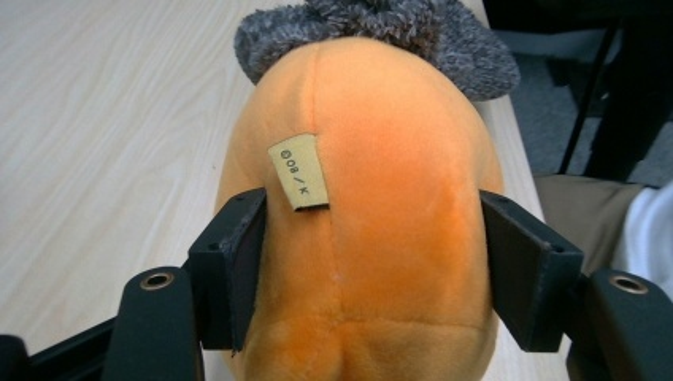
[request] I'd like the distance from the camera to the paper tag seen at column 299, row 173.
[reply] The paper tag seen at column 299, row 173 sits about 8.0 centimetres away.
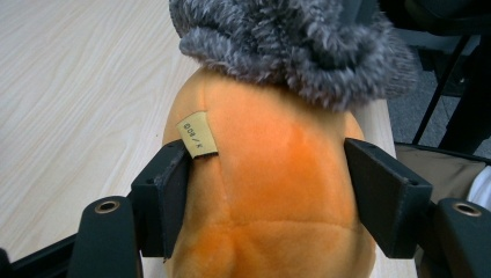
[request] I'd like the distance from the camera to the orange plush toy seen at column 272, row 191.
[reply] The orange plush toy seen at column 272, row 191 sits about 7.7 centimetres away.
